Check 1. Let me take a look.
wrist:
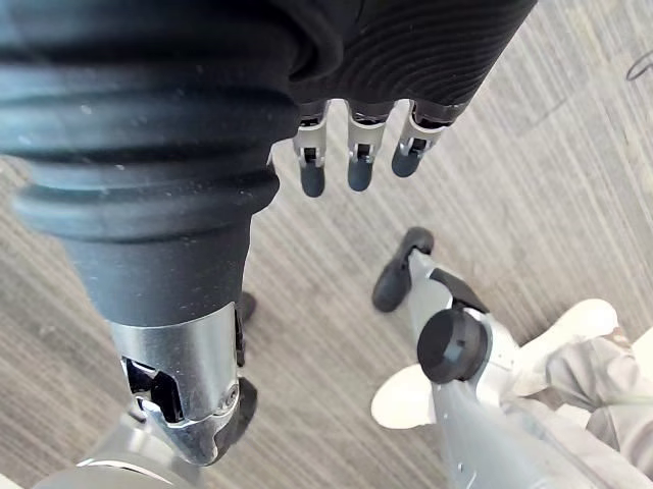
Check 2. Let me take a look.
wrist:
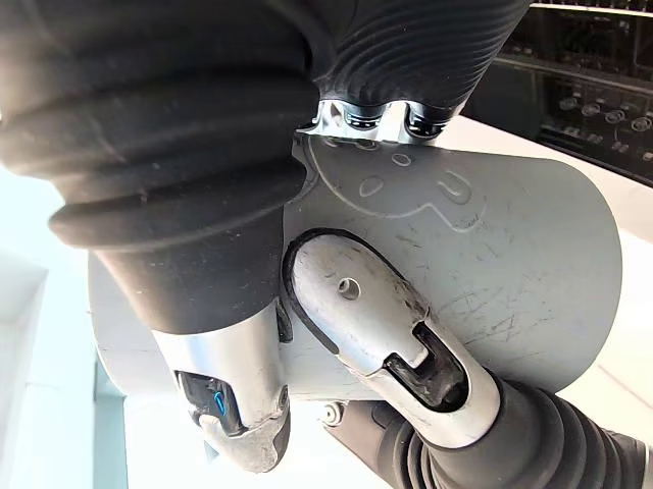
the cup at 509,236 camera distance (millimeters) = 96
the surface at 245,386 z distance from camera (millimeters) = 76
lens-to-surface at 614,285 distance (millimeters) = 99
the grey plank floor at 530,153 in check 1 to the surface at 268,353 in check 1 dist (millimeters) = 640
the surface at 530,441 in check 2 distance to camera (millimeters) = 85
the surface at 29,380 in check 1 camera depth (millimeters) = 548
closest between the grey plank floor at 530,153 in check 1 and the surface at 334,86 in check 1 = surface at 334,86 in check 1
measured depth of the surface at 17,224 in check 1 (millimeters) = 500
